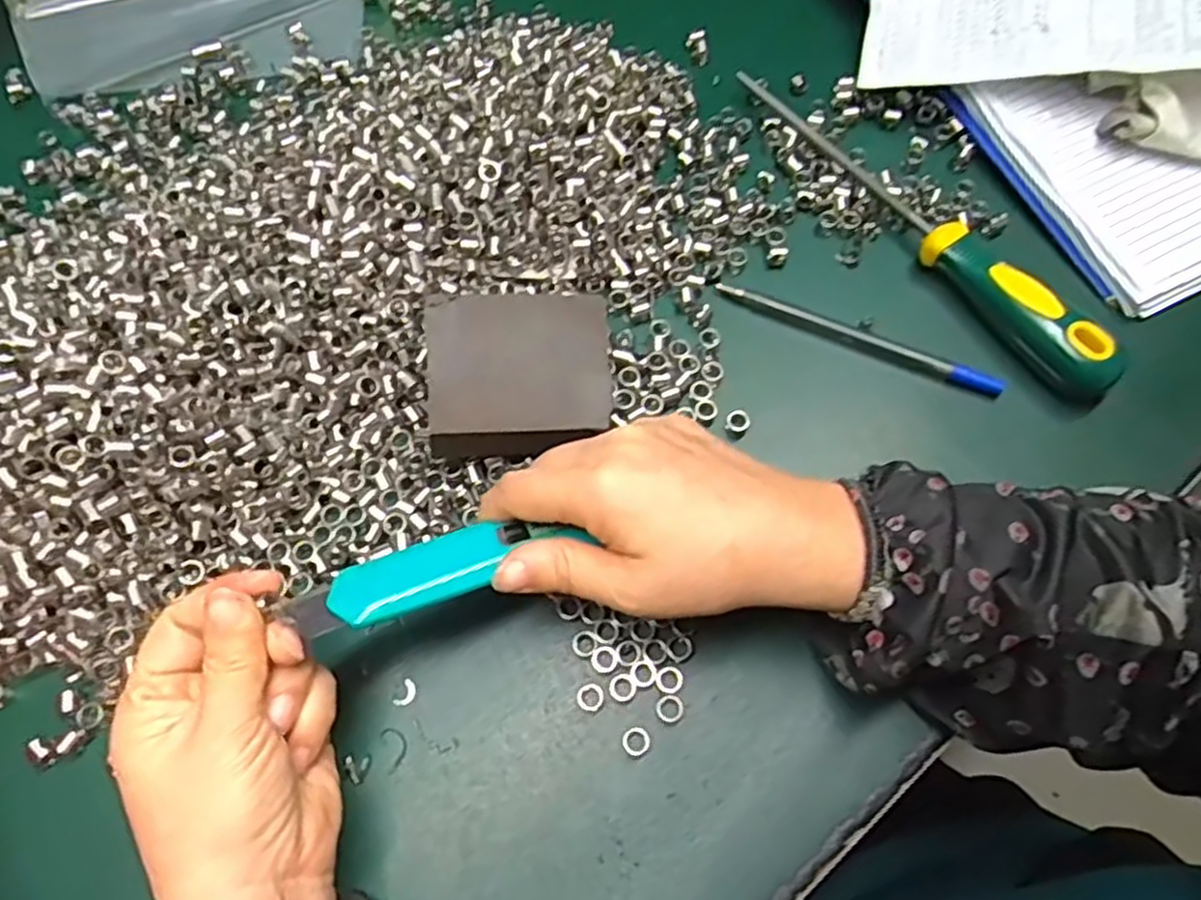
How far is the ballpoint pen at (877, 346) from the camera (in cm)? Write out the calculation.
Opposite edges: (713, 284), (1004, 392)
Physical size parallel to the image plane ≈ 15.0 cm
Size in the image = √((1004 − 713)² + (392 − 284)²) = 310 px
Focal length ≈ 770 px
Depth = focal length × physical size ÷ size in the image = 770 × 15.0 ÷ 310 = 37.3 cm
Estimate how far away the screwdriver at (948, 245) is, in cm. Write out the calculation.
Opposite edges: (743, 73), (1096, 403)
Physical size parallel to the image plane ≈ 24.0 cm
Size in the image = √((1096 − 743)² + (403 − 73)²) = 483 px
Depth = focal length × physical size ÷ size in the image = 770 × 24.0 ÷ 483 = 38.3 cm
